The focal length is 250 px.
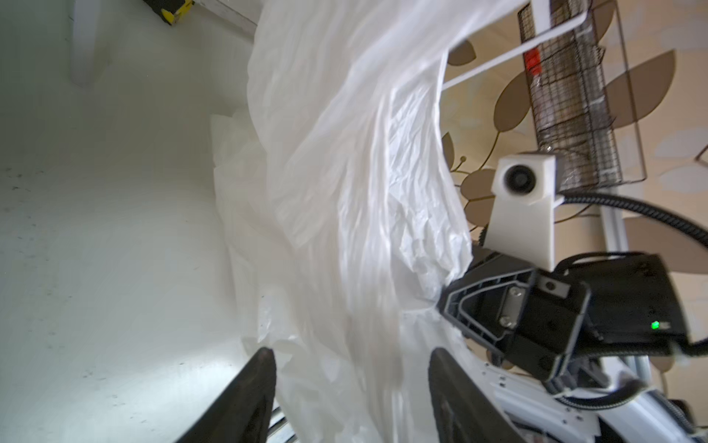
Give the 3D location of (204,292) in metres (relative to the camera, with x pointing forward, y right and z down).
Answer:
(0.283, -0.171, 0.076)

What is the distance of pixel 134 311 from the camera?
23.6cm

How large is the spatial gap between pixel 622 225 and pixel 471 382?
0.685 meters

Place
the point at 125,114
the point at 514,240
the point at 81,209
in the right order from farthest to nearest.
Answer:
the point at 125,114
the point at 81,209
the point at 514,240

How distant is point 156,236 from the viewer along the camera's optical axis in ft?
0.836

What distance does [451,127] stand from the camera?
2.449 feet

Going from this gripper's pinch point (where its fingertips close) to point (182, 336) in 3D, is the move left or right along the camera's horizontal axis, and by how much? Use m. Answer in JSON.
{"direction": "left", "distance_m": 0.181}

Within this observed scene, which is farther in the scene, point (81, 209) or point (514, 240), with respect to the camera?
point (81, 209)

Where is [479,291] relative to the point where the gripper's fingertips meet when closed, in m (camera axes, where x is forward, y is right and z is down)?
(0.062, 0.080, -0.010)

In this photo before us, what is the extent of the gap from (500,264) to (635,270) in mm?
106

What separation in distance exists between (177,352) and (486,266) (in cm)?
30.4

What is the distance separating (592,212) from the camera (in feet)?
1.816

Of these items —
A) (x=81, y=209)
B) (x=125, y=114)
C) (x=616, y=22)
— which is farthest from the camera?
(x=616, y=22)

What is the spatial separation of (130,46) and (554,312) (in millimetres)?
438

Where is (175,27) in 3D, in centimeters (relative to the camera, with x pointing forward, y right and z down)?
(29.1, -21.1, -21.5)

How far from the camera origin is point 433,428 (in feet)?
0.358

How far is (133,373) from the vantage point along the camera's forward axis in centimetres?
23.1

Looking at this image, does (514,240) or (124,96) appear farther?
(124,96)

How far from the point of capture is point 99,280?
22.1 cm

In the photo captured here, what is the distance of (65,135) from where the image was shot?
0.215 metres

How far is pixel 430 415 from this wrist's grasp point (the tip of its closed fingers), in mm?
51

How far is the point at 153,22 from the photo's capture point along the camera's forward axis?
27.5 centimetres

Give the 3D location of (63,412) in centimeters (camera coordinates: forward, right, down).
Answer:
(19.7, -23.2, 14.3)

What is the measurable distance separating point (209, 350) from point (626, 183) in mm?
782

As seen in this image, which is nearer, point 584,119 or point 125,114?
point 125,114

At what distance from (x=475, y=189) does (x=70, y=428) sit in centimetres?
80.8

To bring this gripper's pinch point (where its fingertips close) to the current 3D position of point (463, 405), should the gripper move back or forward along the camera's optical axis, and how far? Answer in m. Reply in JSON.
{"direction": "back", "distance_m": 0.026}
